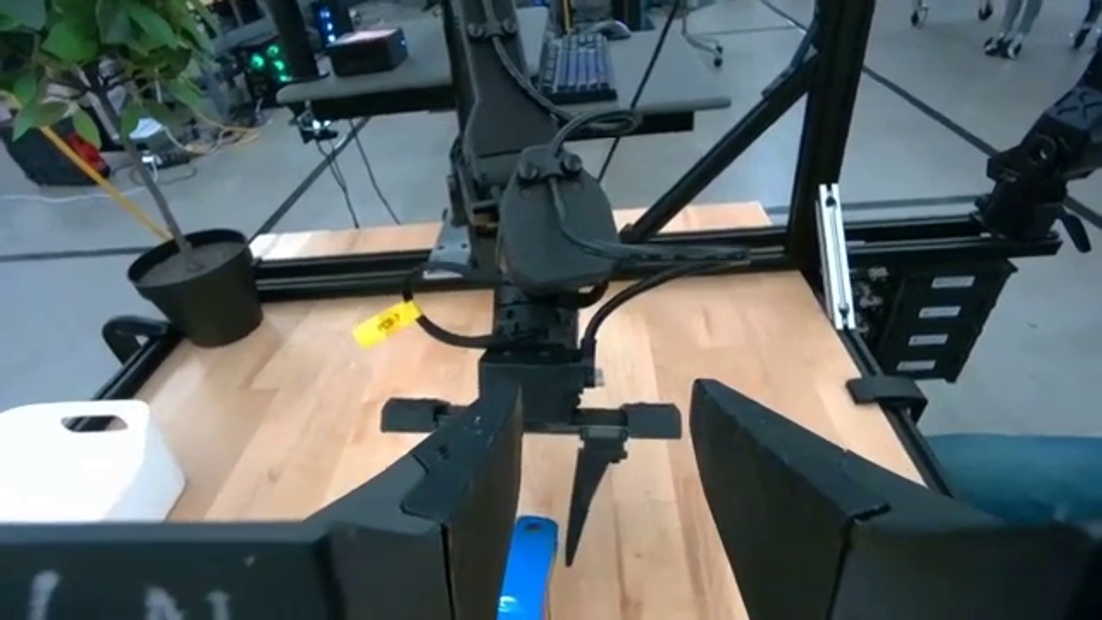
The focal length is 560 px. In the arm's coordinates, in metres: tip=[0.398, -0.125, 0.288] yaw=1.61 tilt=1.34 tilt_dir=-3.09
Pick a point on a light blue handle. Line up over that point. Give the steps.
Light blue handle: pixel (529, 548)
Where the gripper would land: below the picture
Error right in the picture ≈ -0.042 m
Error up in the picture ≈ 0.127 m
Picture right, in the arm's axes = (cos(yaw), sin(yaw)) = (cos(1.61), sin(1.61)) = (-0.039, 0.999)
Picture up, in the arm's axes = (-sin(yaw), cos(yaw)) = (-0.999, -0.039)
Move = error right * picture right + error up * picture up = -0.042 * (-0.039, 0.999) + 0.127 * (-0.999, -0.039) = (-0.125, -0.047) m
New position = tip + move = (0.398, -0.125) + (-0.125, -0.047) = (0.273, -0.172) m
Distance to move = sqrt((-0.125)^2 + (-0.047)^2) = 0.134 m
Lined up to begin with (within 0.02 m)? 0.134 >= 0.02, so no
